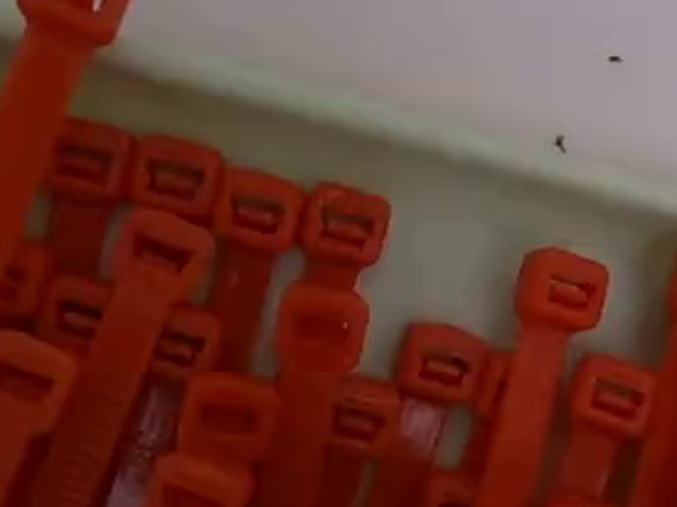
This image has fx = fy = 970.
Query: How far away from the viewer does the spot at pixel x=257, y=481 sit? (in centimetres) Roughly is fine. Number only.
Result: 10
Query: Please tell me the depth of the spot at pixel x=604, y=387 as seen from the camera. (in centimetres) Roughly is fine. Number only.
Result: 11
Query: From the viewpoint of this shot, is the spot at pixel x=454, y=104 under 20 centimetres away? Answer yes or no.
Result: Yes.
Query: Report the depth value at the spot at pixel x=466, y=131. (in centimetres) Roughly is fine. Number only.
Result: 12
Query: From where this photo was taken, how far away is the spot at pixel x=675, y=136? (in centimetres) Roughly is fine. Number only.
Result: 12
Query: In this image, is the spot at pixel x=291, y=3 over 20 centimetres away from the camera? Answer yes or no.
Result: No.
